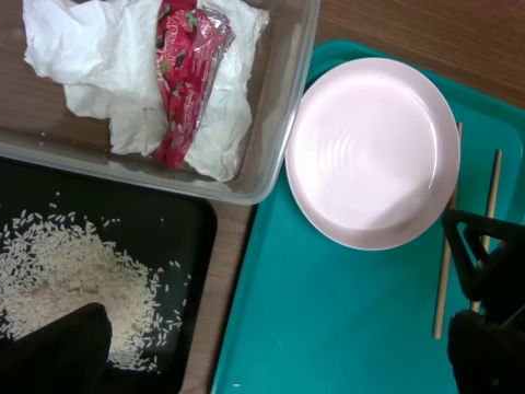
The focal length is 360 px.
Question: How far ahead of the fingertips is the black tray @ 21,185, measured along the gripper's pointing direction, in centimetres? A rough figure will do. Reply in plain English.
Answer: Projected onto the approach axis, the distance from the fingertips to the black tray @ 21,185 comes to 20 centimetres.

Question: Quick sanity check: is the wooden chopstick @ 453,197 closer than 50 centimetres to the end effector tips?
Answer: Yes.

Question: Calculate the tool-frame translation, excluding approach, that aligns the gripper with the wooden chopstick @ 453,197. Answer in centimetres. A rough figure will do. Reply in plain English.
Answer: To line the gripper up with the wooden chopstick @ 453,197 in its own frame, it should move 19 centimetres right and 10 centimetres down.

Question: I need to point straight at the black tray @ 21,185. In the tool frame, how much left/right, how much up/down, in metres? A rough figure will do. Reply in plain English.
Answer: To center the black tray @ 21,185 on the tool axis, the gripper moves 0.22 metres left and 0.05 metres down.

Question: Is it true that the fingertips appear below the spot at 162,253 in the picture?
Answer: Yes.

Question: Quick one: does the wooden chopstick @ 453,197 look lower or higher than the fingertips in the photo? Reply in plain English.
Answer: The wooden chopstick @ 453,197 is higher in the photo.

